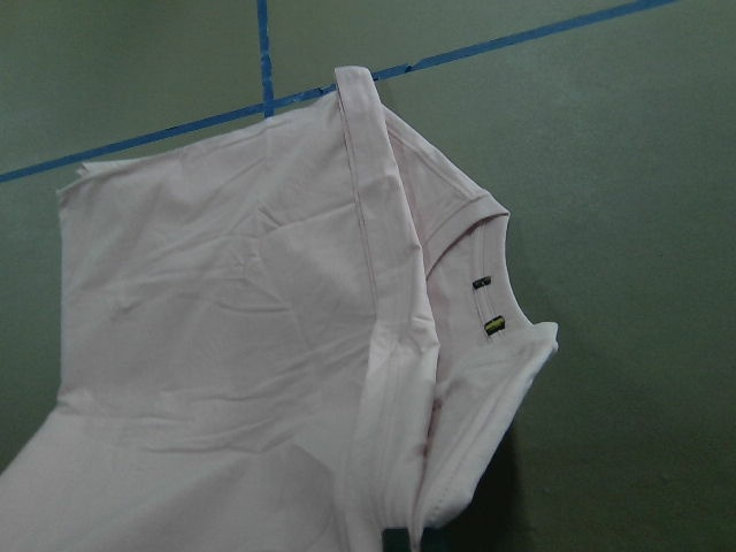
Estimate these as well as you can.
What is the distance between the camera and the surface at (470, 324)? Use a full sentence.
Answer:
The surface at (470, 324) is at a depth of 0.317 m.
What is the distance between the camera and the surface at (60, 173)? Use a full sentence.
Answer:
The surface at (60, 173) is at a depth of 0.500 m.
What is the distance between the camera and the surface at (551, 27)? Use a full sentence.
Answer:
The surface at (551, 27) is at a depth of 0.424 m.
